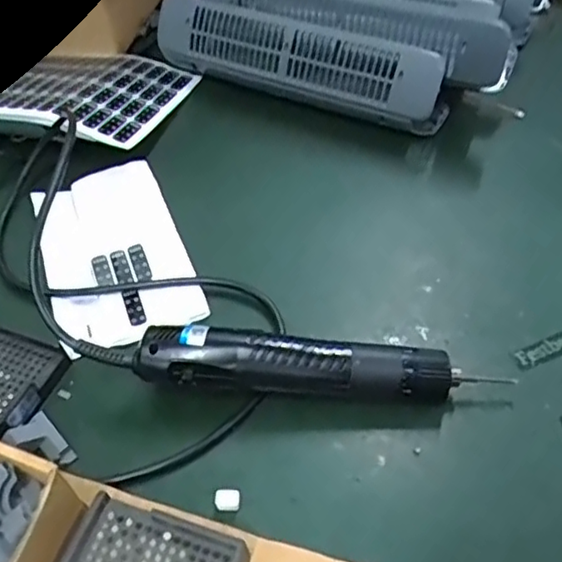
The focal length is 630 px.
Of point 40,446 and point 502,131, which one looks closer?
point 40,446

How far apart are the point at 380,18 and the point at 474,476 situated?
15.73 inches

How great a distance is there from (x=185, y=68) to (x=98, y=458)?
1.430 feet

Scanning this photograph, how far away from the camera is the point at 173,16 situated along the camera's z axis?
636mm

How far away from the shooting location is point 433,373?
0.390 metres

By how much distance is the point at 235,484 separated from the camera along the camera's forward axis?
377mm

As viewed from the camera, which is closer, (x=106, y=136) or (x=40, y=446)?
(x=40, y=446)

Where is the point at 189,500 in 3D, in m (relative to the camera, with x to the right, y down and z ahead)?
(-0.054, 0.131, 0.373)

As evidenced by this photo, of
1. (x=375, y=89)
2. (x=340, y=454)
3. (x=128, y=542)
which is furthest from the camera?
(x=375, y=89)

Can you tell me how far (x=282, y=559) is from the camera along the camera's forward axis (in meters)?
0.344

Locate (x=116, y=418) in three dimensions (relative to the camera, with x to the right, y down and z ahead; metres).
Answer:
(-0.110, 0.092, 0.418)

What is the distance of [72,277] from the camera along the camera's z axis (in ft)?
1.603

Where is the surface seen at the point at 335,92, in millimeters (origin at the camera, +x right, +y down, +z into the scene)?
(50, -175, 587)

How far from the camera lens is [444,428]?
39.9cm

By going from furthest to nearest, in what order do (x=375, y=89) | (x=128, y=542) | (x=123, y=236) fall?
(x=375, y=89) → (x=123, y=236) → (x=128, y=542)

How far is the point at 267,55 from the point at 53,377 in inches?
14.43

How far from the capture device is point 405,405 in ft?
1.297

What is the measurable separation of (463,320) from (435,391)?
82 millimetres

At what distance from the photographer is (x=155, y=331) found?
1.328 ft

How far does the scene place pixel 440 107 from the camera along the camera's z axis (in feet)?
2.000

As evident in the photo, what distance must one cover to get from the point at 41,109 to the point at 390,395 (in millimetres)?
389

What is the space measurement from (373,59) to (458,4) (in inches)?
4.72
